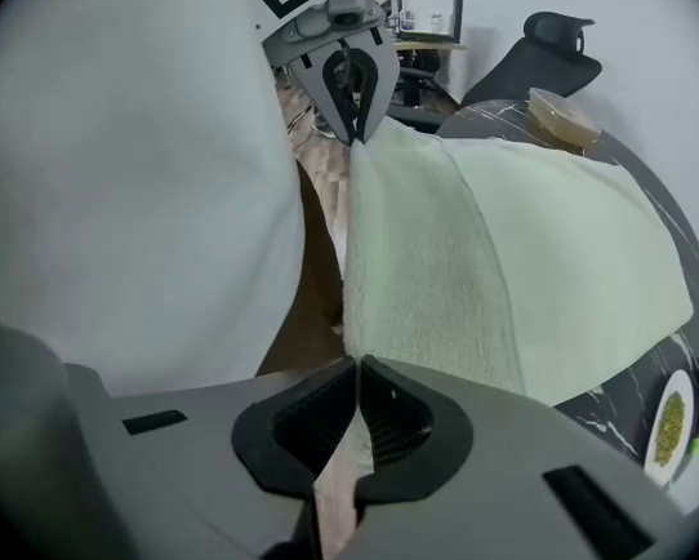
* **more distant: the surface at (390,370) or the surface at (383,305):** the surface at (383,305)
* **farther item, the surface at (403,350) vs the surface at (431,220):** the surface at (431,220)
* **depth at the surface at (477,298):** 13.1 cm
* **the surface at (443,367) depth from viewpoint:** 11.9 cm
